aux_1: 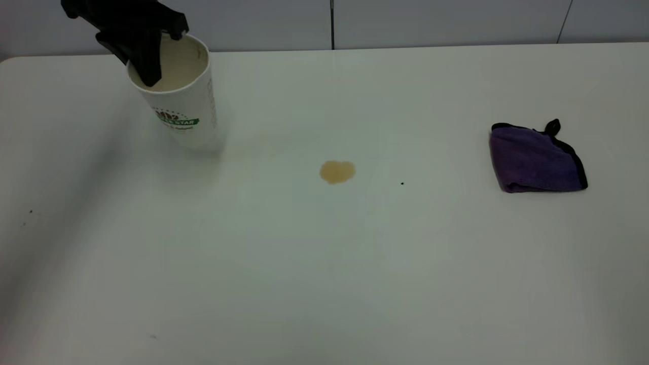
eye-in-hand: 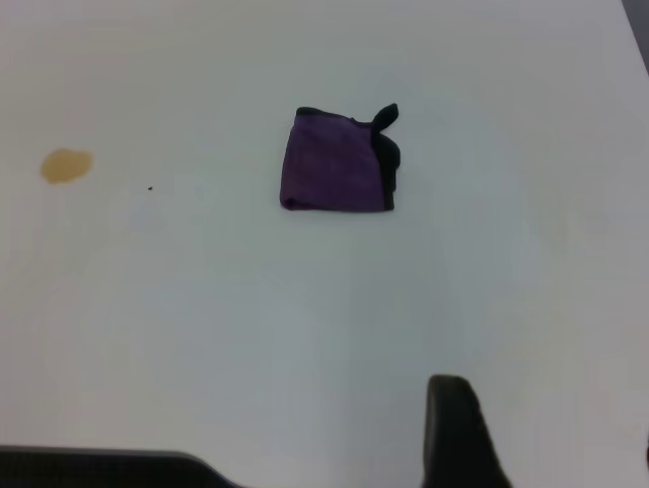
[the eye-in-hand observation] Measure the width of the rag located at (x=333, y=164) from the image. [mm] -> ~116 mm
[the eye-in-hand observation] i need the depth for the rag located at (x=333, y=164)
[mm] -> ~600 mm
